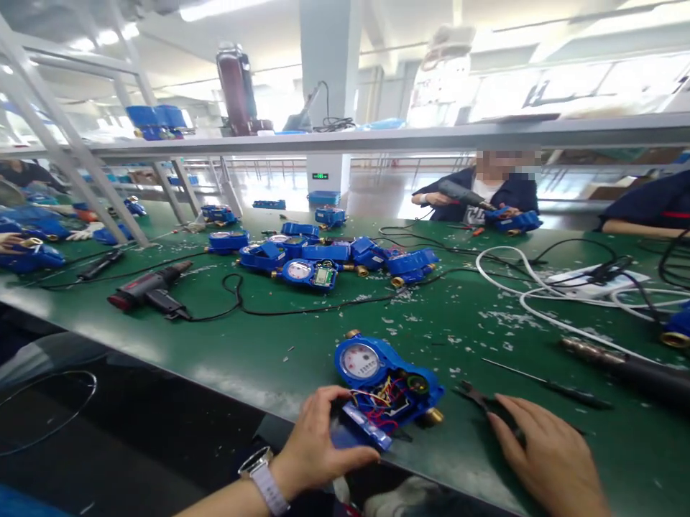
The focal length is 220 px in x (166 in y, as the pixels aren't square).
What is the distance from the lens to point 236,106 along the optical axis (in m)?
0.517

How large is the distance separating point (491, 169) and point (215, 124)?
43.44 inches

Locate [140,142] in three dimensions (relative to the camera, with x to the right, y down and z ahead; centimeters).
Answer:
(-60.2, -45.7, 58.0)

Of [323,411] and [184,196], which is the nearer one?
[323,411]

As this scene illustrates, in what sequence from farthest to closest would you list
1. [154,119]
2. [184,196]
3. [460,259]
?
1. [184,196]
2. [460,259]
3. [154,119]

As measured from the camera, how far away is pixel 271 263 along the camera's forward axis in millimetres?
619

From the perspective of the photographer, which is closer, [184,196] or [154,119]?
[154,119]

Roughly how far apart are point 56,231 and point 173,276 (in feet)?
2.820

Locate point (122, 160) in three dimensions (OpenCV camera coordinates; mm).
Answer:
(-851, -503, 740)

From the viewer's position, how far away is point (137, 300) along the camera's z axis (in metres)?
0.484

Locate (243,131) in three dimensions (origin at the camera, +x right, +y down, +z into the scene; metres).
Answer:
(-0.257, -0.424, 0.538)

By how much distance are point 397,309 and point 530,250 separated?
0.689 metres

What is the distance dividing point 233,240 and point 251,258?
175 mm

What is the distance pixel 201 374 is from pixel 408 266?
578mm

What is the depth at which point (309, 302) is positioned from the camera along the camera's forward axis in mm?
570

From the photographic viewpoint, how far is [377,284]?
2.188 feet

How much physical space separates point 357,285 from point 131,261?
32.96 inches

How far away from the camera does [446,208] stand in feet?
4.135

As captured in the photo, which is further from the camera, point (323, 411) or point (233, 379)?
point (233, 379)

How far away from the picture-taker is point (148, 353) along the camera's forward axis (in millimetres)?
386

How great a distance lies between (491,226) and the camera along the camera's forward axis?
113.3 cm

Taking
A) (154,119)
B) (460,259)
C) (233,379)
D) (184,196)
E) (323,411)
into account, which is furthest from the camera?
(184,196)

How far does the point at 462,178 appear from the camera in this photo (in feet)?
4.022
